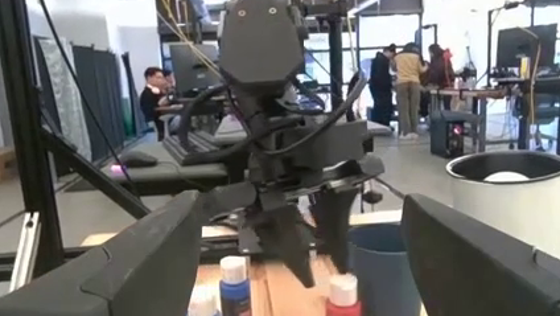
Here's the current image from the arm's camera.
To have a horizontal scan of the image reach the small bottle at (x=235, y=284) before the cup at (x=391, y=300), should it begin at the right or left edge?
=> left
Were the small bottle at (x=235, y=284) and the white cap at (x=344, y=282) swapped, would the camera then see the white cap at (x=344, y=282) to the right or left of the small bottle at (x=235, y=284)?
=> left
